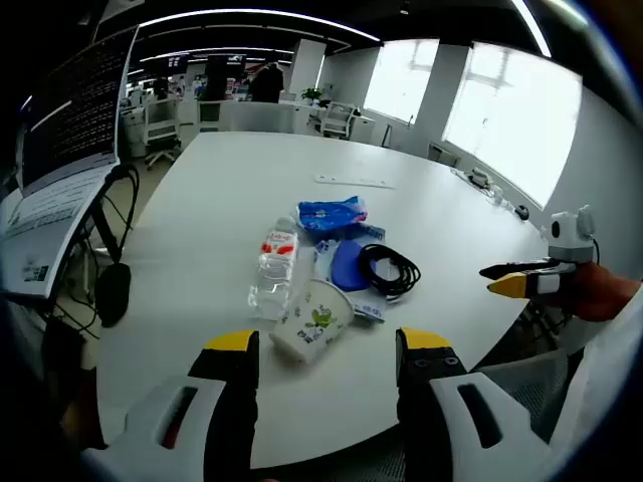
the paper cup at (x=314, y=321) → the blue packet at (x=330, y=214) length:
243 millimeters.
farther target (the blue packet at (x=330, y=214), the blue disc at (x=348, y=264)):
The blue packet.
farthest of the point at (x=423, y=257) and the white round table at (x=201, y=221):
The point at (x=423, y=257).
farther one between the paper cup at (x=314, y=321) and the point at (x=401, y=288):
The point at (x=401, y=288).
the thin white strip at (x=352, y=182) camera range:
652 millimeters.
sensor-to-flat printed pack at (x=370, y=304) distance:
291 millimeters.
